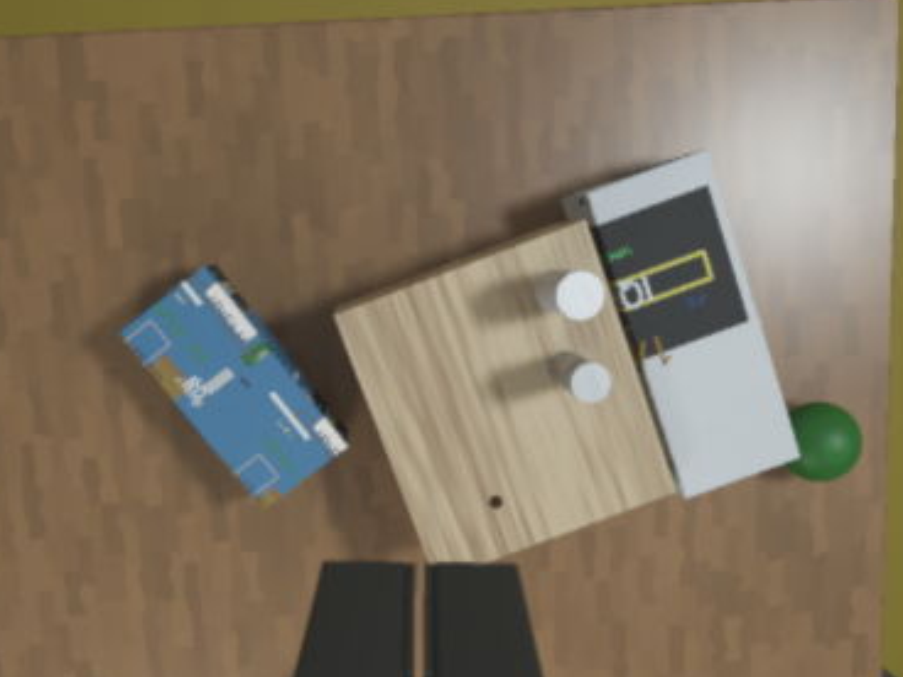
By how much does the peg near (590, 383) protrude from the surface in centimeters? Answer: 5.2
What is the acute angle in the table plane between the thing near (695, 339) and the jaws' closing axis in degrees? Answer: 70
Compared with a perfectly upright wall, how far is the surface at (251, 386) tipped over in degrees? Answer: 90
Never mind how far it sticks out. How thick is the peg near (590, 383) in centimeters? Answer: 1.7
